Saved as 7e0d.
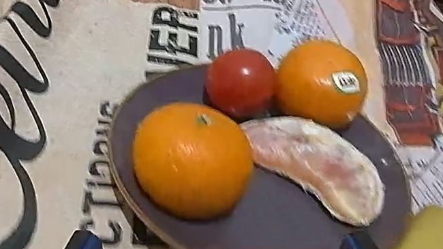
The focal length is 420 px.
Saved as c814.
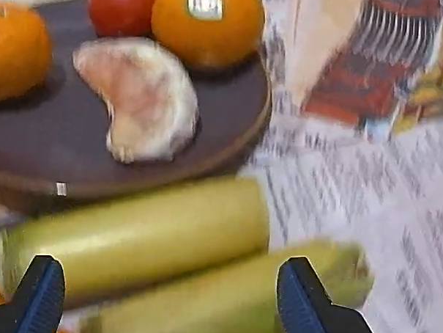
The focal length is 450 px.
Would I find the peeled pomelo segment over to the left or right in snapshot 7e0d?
right
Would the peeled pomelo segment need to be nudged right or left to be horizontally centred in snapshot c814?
right
